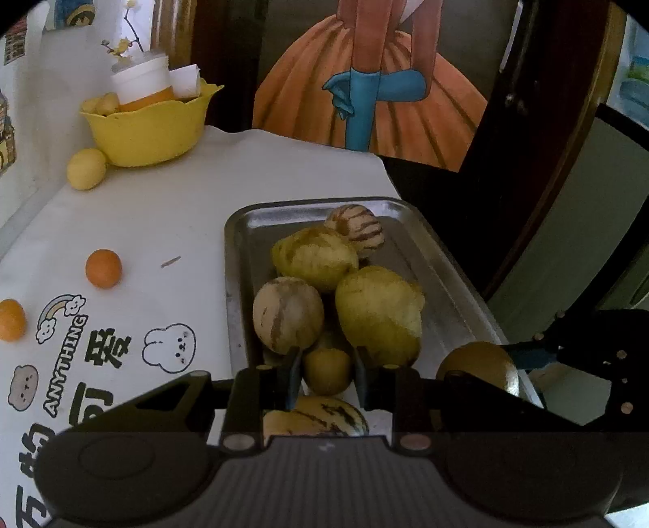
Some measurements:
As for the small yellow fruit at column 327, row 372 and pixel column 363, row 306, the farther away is pixel column 363, row 306.
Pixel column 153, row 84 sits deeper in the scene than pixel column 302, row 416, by 15.2 cm.
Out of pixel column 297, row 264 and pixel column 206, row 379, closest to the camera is pixel column 206, row 379.
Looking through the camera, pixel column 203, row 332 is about 19.8 cm away.
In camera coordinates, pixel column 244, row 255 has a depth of 25.5 cm.
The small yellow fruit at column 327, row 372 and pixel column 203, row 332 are 10.7 cm apart.
